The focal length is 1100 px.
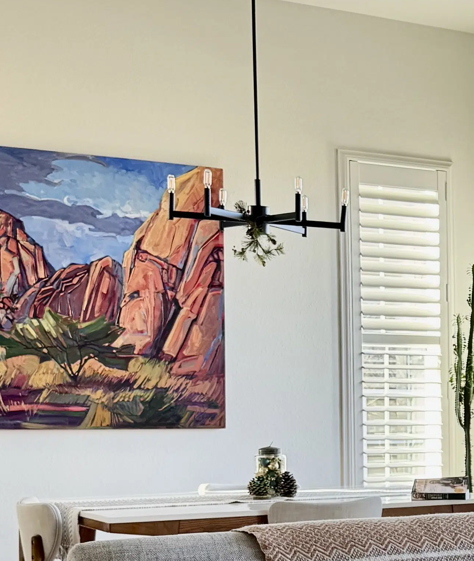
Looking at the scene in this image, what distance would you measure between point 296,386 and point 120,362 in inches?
38.8

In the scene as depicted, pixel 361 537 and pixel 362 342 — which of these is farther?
pixel 362 342

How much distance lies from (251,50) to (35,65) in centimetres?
114

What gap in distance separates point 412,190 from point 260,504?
2624 mm

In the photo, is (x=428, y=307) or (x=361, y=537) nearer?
(x=361, y=537)

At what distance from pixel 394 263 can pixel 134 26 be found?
72.5 inches

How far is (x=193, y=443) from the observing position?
5.33 m

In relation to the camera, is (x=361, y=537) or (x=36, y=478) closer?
(x=361, y=537)

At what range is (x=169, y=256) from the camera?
5319mm

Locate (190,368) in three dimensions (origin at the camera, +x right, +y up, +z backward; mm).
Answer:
(-224, -425, -5310)

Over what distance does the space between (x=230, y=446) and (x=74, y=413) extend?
831 millimetres

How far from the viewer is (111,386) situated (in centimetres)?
513

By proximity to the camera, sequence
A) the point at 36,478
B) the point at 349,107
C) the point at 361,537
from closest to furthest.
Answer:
the point at 361,537
the point at 36,478
the point at 349,107

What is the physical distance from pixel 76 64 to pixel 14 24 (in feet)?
1.07

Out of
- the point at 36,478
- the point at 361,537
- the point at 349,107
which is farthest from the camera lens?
the point at 349,107

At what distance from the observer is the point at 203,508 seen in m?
3.88

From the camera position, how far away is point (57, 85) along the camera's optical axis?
5210 millimetres

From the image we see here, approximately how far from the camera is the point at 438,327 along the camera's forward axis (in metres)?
6.04

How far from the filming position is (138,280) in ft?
17.2

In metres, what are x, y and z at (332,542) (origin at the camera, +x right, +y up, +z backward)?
(0.20, -0.55, -2.27)

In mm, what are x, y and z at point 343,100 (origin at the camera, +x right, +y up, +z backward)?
(569, 954, -5911)

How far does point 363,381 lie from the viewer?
581 centimetres

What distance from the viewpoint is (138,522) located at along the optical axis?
3.57 metres
